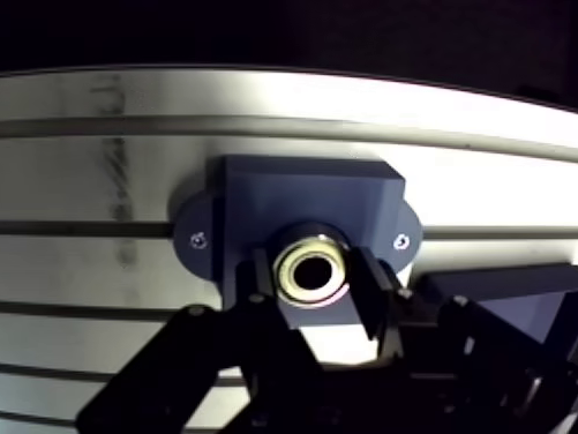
Prompt: dist the spot at [541, 289] to the bearing at [313, 270]?
Response: Looks like 0.144 m.

Prompt: which is deeper the spot at [50, 409] or the spot at [318, 110]
Response: The spot at [50, 409] is more distant.

Prompt: How much distance separates the camera from the bearing at [313, 270]?
Response: It's about 0.181 m away.

Prompt: Order the spot at [459, 80] and the spot at [30, 89] by distance to the camera: which is closest?
Response: Going with the spot at [30, 89].

Prompt: Does the gap between the lens and the spot at [88, 322] exceed 0.3 m? Write 1 for yes and 0 for no.
Response: 0

Prompt: The spot at [317, 329] — depth?
Response: Roughly 0.239 m.

Prompt: depth of the spot at [541, 289]
Response: It's about 0.223 m away.

